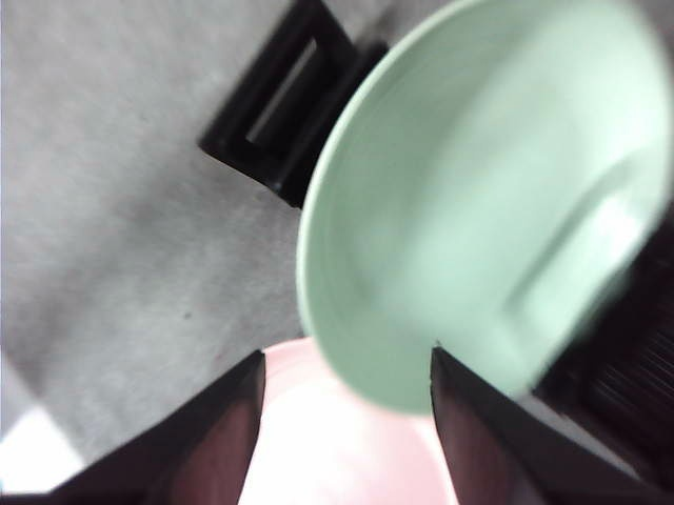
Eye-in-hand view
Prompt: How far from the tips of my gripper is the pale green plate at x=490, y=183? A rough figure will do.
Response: Distance is 14 cm.

